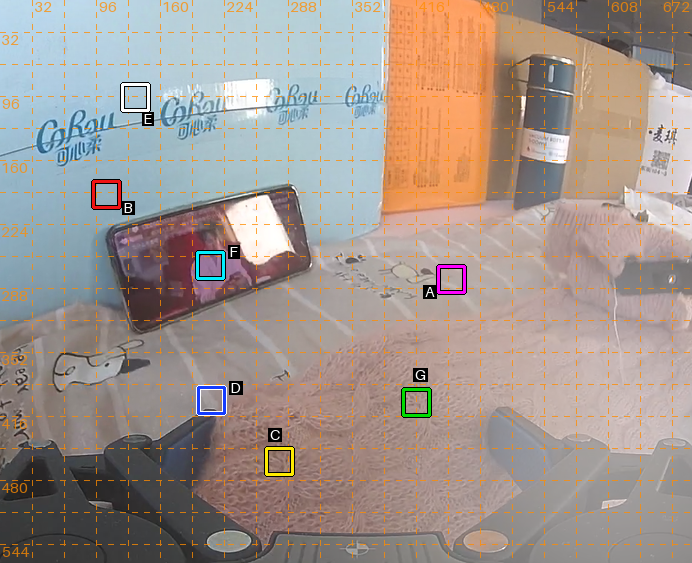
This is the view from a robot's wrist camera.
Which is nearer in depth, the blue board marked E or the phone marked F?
blue board

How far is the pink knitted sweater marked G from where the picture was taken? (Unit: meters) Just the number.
0.171

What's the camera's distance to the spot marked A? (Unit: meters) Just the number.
0.320

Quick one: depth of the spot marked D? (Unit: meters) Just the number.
0.204

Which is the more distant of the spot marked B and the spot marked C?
spot marked B

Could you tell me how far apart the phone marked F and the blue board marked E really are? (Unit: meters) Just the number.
0.132

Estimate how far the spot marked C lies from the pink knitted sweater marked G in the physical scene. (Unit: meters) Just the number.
0.060

